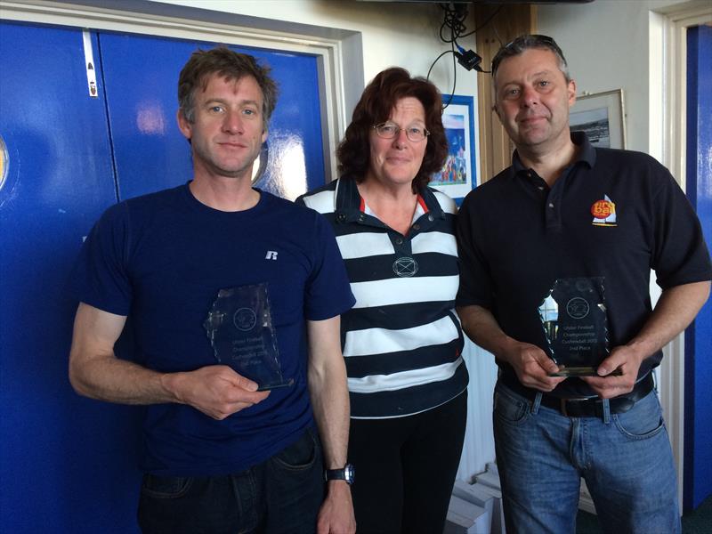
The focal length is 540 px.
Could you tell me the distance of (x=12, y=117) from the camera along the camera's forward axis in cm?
172

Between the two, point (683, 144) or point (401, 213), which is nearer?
point (401, 213)

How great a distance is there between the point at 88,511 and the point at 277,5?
1.98 m

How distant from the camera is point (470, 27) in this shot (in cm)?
272

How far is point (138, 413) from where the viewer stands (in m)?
1.94

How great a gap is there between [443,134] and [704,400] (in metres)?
2.05

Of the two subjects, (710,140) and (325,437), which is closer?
(325,437)

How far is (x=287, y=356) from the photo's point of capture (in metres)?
1.36

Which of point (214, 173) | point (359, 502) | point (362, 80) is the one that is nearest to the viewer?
point (214, 173)

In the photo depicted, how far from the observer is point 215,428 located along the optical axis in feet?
4.14

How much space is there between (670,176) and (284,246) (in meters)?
1.10

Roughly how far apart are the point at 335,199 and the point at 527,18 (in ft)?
5.39

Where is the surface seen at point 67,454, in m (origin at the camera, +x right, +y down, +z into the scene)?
(-1.00, 0.65, 1.85)

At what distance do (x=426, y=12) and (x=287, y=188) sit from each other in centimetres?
109

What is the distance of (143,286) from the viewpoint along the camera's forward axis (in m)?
1.25

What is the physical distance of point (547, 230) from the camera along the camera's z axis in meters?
1.53

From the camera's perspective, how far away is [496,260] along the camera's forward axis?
163 cm

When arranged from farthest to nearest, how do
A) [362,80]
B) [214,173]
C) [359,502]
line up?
1. [362,80]
2. [359,502]
3. [214,173]

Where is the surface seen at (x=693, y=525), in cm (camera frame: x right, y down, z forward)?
(170, 130, 270)

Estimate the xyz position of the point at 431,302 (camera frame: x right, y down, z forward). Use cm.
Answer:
(23, 11, 165)

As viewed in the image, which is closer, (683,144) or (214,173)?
(214,173)

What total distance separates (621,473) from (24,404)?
1855mm

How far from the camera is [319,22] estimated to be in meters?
2.18
